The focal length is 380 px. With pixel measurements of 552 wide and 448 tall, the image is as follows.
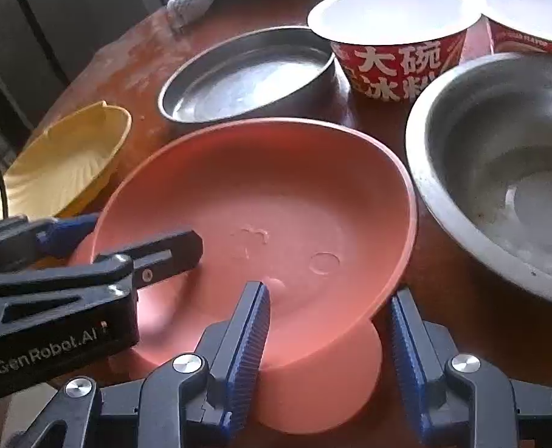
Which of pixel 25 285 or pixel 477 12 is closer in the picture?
pixel 25 285

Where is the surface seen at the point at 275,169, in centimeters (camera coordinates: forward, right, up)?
(18.7, 0.0, 2.7)

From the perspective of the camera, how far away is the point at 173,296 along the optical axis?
0.163m

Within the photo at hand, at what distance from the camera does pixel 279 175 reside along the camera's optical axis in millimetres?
186

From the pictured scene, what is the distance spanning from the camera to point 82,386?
74mm

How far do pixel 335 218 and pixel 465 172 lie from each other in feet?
0.206

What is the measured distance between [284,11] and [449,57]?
0.258 metres

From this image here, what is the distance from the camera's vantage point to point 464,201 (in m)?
0.144

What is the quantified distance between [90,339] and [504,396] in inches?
4.25

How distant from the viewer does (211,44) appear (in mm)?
366

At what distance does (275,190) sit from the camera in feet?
0.607

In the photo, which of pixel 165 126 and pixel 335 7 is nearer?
pixel 335 7

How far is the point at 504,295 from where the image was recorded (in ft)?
0.414

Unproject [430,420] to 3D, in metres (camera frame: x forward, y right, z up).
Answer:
(0.067, 0.031, -0.043)

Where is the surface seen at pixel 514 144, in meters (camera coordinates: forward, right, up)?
(0.156, 0.118, 0.038)

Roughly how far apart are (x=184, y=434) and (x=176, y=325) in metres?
0.090

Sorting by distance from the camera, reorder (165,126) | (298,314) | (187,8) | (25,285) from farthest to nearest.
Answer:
1. (187,8)
2. (165,126)
3. (298,314)
4. (25,285)

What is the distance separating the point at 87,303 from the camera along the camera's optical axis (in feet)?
0.322

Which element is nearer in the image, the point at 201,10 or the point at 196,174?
the point at 196,174

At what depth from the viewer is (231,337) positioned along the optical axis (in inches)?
3.78

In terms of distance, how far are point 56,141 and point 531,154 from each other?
0.363 metres

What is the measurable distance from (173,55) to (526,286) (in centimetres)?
40.3

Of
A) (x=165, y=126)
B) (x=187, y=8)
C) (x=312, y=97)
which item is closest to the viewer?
(x=312, y=97)
